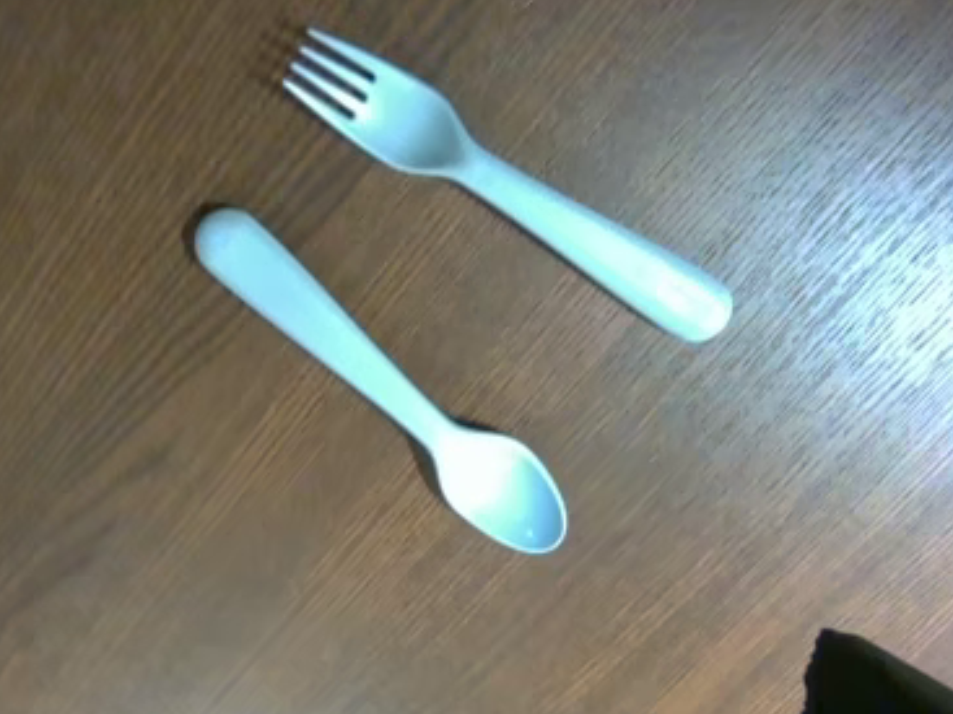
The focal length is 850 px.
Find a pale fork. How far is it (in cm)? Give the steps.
Location: (393, 115)
Endpoints: (297, 58), (727, 316)
Apparent size = √((727 - 297)² + (316 - 58)²) = 501 px
True size ≈ 15.8 cm
Distance from the camera = focal length × true size / apparent size = 850 × 15.8 / 501 = 26.8 cm
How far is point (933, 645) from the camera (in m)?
0.330
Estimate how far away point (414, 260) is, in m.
0.271
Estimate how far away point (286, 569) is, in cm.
31.0
